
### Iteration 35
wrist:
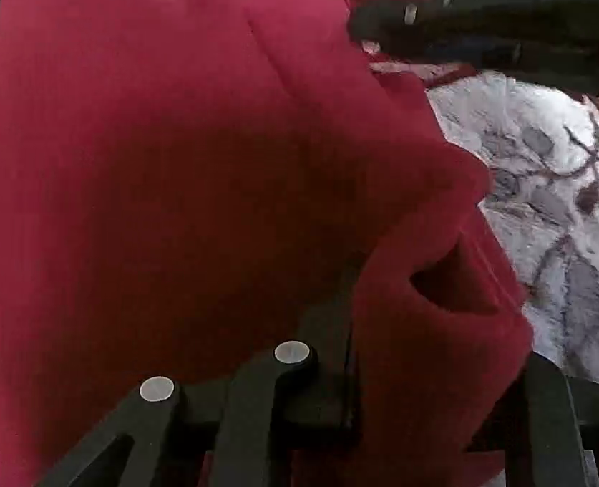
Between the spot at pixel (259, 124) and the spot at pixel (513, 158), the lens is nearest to the spot at pixel (259, 124).
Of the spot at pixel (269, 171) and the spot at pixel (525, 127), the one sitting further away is the spot at pixel (525, 127).
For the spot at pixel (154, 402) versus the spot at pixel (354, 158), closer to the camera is the spot at pixel (154, 402).
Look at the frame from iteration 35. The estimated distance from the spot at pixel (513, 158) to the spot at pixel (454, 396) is 20 cm.

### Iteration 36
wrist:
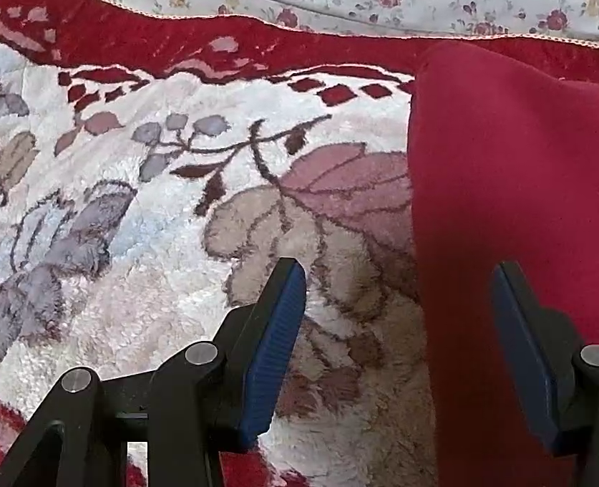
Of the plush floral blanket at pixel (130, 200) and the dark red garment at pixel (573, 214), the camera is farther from the plush floral blanket.
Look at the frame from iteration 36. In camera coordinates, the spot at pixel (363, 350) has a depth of 20 cm.
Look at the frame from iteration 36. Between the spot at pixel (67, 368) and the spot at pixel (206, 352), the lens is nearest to the spot at pixel (206, 352).
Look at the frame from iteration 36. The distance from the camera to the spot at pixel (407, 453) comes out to 17 cm.
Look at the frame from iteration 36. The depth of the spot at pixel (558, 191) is 16 cm.
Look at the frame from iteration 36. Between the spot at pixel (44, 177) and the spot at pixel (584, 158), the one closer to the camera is the spot at pixel (584, 158).
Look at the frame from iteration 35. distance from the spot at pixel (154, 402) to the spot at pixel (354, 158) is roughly 10 cm
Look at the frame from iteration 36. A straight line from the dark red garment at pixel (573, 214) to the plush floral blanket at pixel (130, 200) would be 25 cm long.
